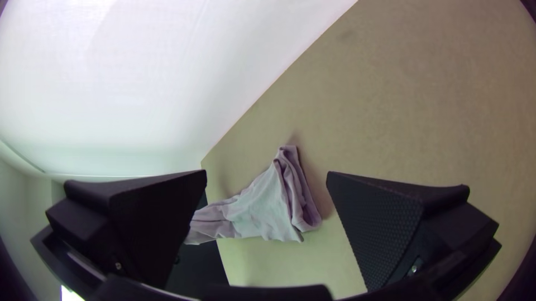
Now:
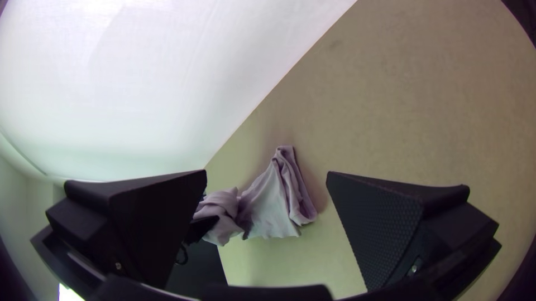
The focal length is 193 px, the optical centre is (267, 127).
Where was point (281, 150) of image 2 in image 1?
[284, 150]
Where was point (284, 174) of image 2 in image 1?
[287, 176]
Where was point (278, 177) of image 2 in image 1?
[280, 180]
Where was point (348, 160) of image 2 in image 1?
[358, 165]
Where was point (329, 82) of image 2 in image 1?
[338, 77]
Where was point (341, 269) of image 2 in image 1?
[345, 277]
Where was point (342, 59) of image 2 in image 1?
[354, 53]
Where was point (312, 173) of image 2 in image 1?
[317, 176]
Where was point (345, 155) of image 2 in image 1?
[355, 160]
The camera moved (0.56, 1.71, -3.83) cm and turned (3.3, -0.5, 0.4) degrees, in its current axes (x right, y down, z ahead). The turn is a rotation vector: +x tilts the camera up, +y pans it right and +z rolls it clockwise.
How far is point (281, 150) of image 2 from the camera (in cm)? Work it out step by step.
In image 1: (284, 150)
Lens distortion: small
Without the rotation = (284, 150) rotated by (-3.3, 0.5, -0.4) degrees = (286, 161)
Disparity in y = 161 − 150 = 11 px
Pixels from centre = 161 − 127 = 34 px
Depth = (focal length × move down − pixels from centre × move ahead) ÷ disparity = (193 × 1.71 − 34 × (-3.83)) ÷ 11 = (330.03 − (-130.22)) ÷ 11 = 460.25 ÷ 11 = 41.8 cm
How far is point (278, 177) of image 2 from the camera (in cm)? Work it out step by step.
In image 1: (280, 180)
Lens distortion: small
Without the rotation = (280, 180) rotated by (-3.3, 0.5, -0.4) degrees = (282, 192)
Disparity in y = 192 − 177 = 15 px
Pixels from centre = 192 − 127 = 65 px
Depth = (focal length × move down − pixels from centre × move ahead) ÷ disparity = (193 × 1.71 − 65 × (-3.83)) ÷ 15 = (330.03 − (-248.95)) ÷ 15 = 578.98 ÷ 15 = 38.6 cm
